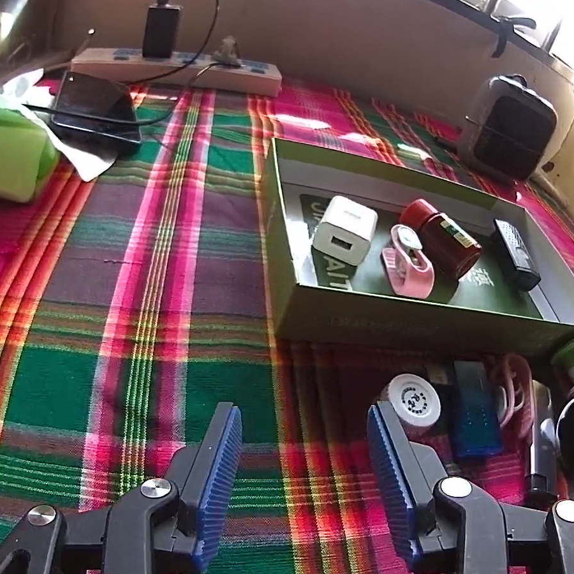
From the camera's view, relative to the black remote, the phone is on the left.
Relative to the red-capped brown bottle, the power strip in camera depth is farther.
Relative to the white charger, the power strip is on the left in the image.
To reach the blue block seen at (475, 414), the phone would have to move horizontally in the image, toward the right.
The horizontal direction the white round cap seen at (413, 402) must move in the image to reach the phone is left.
toward the power strip, the camera-relative depth direction for the pink clip: farther
Pushing the white charger to the power strip moves it, in depth from the camera, farther
